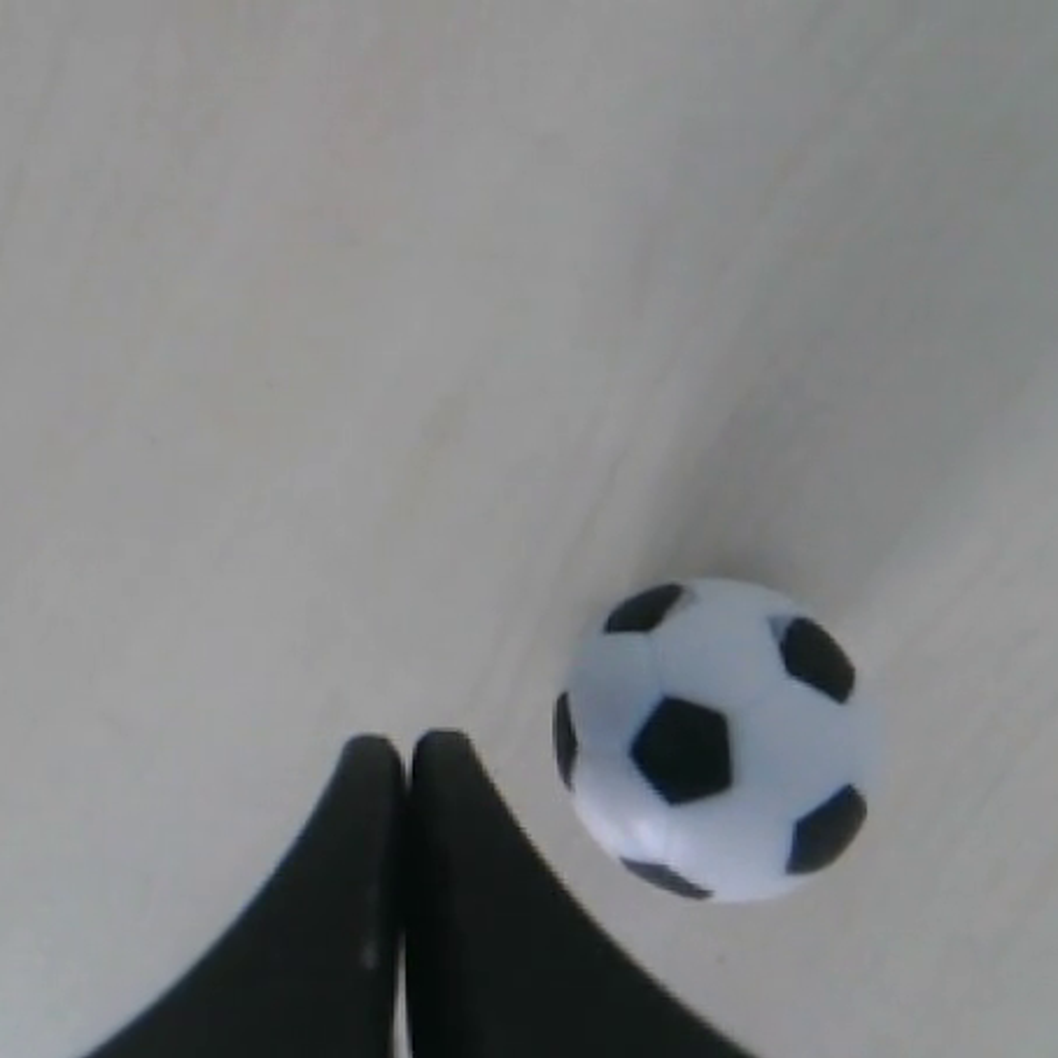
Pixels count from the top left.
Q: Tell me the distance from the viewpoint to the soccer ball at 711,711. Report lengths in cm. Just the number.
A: 11.5
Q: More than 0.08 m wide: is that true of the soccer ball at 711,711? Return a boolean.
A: false
